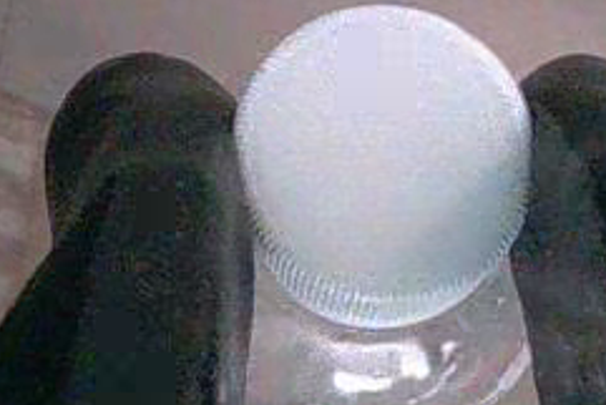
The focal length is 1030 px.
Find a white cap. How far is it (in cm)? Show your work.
Location: (383, 127)
Edge pixels: (383, 6), (383, 325)
Apparent size = 325 - 6 = 319 px
Physical size ≈ 2.8 cm
Depth = focal length * physical size / apparent size = 1030 * 2.8 / 319 = 9.0 cm
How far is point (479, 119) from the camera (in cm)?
8.9
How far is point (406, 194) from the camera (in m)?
0.087
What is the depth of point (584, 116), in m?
0.085
